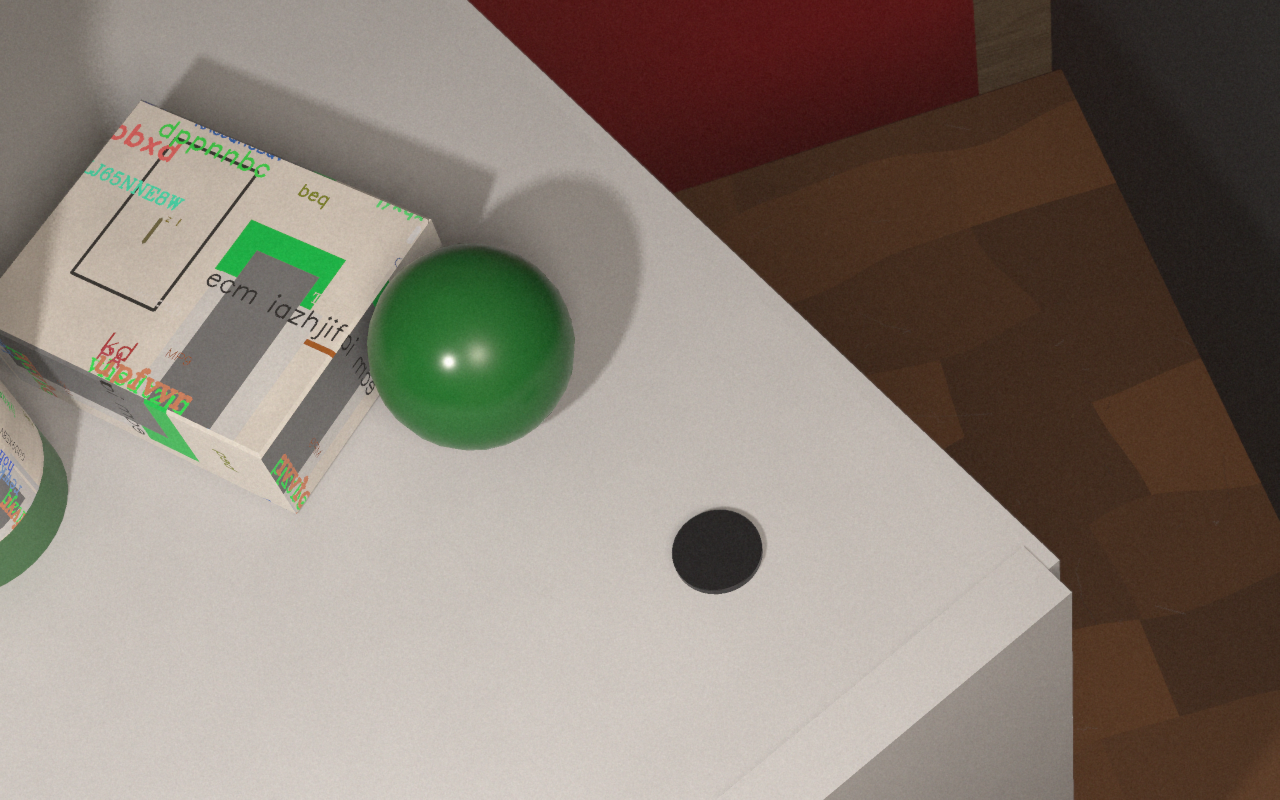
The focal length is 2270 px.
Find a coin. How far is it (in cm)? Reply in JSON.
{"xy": [717, 551], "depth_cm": 49.7}
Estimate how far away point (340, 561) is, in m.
0.51
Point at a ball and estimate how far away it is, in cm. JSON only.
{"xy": [471, 346], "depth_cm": 48.6}
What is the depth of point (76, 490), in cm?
53.6
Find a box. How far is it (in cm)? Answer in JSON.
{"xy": [210, 301], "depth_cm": 52.2}
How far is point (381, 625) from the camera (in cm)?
50.4
